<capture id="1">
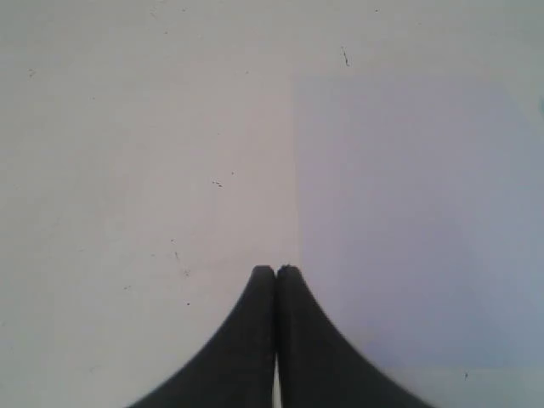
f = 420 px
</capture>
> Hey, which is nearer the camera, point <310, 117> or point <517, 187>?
Point <517, 187>.
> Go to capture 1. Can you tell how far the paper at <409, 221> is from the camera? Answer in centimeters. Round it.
About 28 centimetres.
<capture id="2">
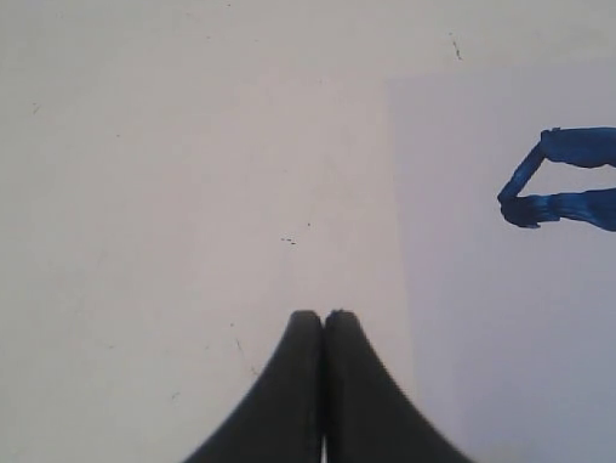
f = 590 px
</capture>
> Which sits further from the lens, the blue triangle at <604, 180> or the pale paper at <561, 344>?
The blue triangle.
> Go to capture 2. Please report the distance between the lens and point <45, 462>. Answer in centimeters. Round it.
About 26 centimetres.
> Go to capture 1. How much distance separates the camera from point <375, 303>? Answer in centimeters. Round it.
About 24 centimetres.
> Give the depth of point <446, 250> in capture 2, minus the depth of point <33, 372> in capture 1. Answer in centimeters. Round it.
10 centimetres.
